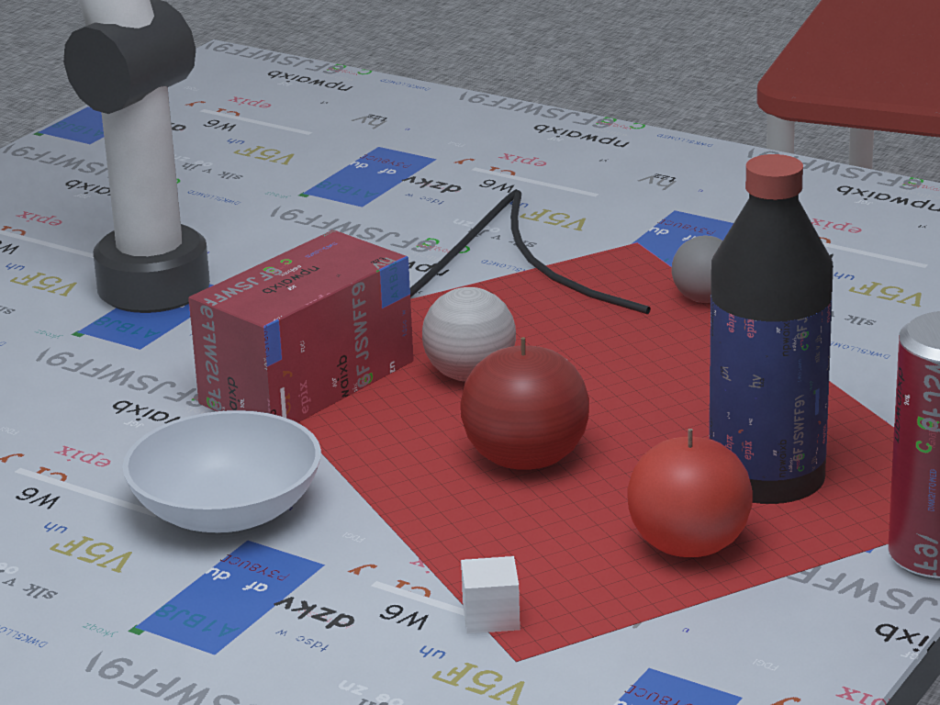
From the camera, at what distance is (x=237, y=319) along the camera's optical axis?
142.4 centimetres

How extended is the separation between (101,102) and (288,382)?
0.23 m

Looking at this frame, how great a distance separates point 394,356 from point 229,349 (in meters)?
0.12

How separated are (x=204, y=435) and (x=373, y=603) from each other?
17.8cm

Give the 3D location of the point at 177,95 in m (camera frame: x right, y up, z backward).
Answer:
(-0.229, 0.202, -1.939)

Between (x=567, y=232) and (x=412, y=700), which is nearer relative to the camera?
(x=412, y=700)

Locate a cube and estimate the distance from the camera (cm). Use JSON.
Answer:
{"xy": [490, 595], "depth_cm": 124.5}

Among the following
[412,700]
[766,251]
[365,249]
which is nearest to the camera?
[412,700]

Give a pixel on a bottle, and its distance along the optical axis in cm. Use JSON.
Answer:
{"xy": [772, 337], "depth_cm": 131.0}

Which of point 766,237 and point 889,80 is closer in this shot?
point 766,237

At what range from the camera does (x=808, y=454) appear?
1.35 meters

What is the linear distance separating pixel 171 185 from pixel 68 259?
5.13 inches

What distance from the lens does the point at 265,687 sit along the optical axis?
1.22 meters

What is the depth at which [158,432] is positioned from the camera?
4.559 feet

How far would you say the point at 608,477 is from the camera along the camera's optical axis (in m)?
1.39

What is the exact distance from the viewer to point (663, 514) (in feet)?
4.20

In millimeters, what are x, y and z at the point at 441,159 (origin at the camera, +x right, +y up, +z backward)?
(-21, 141, -1806)

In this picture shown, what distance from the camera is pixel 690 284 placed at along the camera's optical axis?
1559 millimetres

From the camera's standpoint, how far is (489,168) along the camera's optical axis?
1.79 meters
